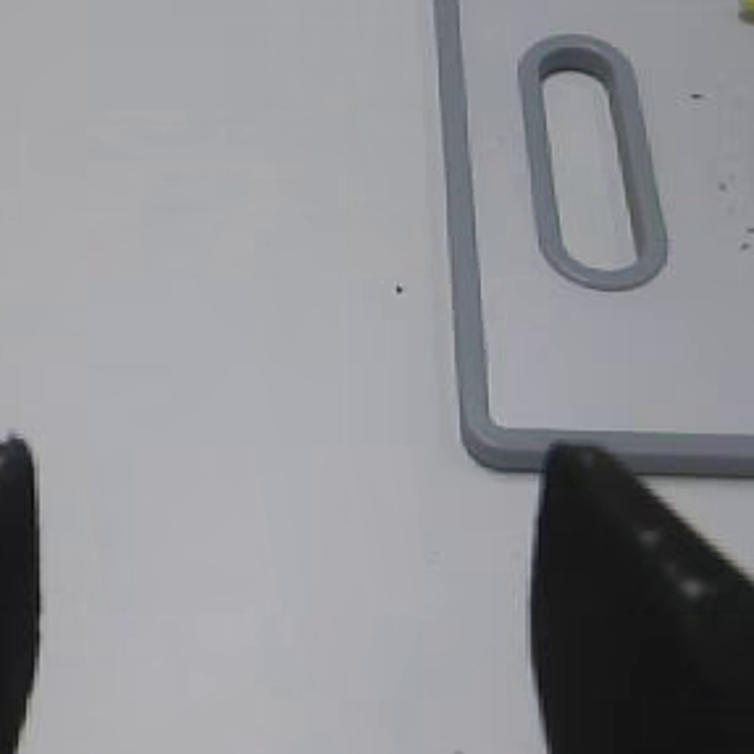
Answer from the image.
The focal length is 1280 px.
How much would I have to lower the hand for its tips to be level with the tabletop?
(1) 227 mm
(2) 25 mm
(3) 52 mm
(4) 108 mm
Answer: 1
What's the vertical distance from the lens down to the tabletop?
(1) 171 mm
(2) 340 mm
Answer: 2
